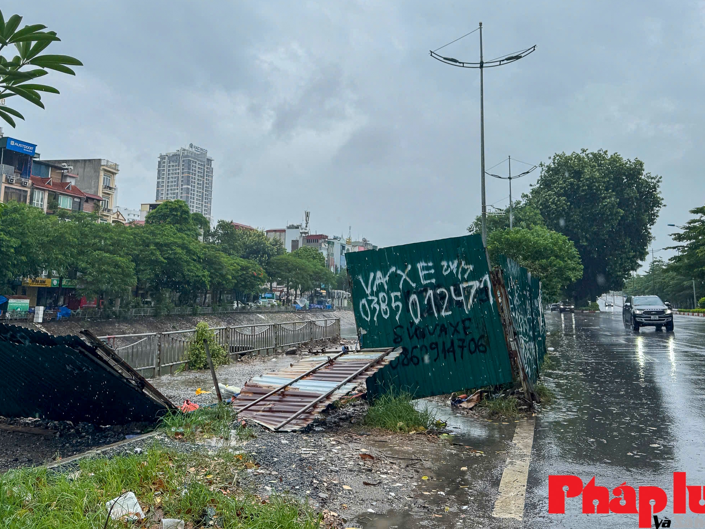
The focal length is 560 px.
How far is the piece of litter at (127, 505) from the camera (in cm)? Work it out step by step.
Opposite edges: (105, 505), (140, 505)
Physical size: about 23.9 cm
Size in the image = 140 - 105 = 35 px
Depth = focal length * physical size / size in the image = 560 * 23.9 / 35 = 382.4 cm
